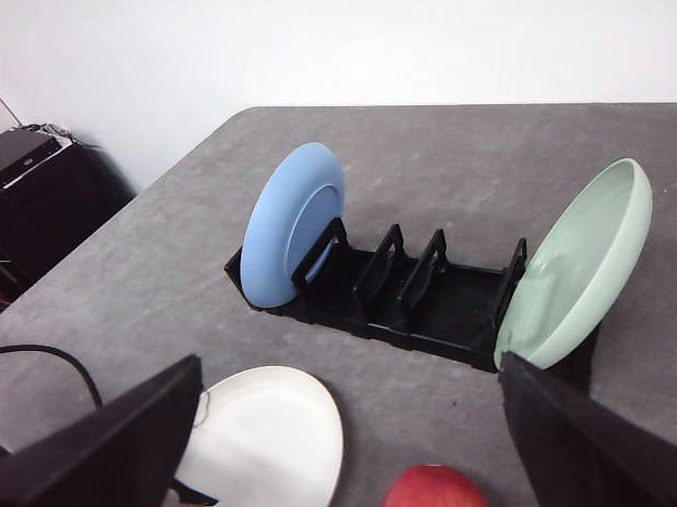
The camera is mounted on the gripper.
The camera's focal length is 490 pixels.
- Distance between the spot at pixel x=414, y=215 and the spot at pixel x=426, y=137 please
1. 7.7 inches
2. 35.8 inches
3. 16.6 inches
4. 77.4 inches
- 1.
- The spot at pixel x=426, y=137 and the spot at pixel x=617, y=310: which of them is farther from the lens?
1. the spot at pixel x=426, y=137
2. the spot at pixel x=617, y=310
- 1.
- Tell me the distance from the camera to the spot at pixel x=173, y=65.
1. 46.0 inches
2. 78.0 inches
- 1.
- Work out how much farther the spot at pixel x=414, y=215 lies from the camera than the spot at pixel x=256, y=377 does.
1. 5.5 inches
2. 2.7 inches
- 1.
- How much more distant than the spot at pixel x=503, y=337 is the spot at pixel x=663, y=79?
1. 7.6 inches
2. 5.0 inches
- 1.
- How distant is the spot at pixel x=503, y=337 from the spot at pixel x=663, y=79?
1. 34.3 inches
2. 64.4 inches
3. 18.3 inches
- 3.
